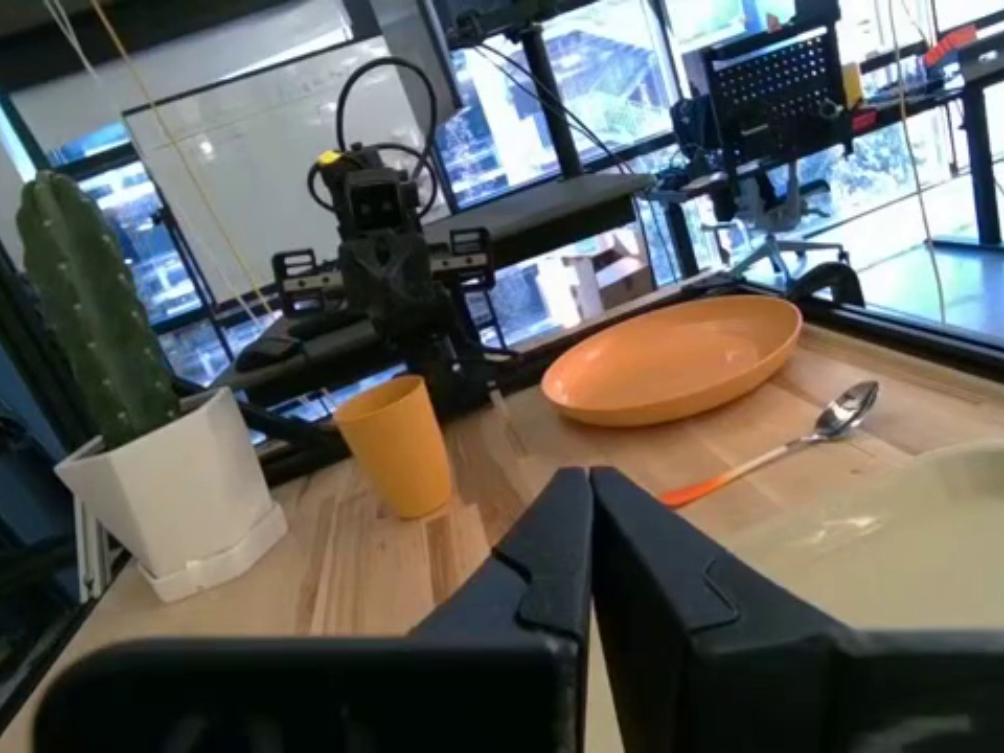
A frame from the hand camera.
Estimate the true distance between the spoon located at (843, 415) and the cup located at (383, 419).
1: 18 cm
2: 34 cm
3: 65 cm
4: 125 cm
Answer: 2
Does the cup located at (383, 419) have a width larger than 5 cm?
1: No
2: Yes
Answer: 2
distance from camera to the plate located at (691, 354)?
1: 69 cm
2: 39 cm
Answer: 1
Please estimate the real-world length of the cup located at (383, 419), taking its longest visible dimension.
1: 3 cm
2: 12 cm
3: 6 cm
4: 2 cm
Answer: 2
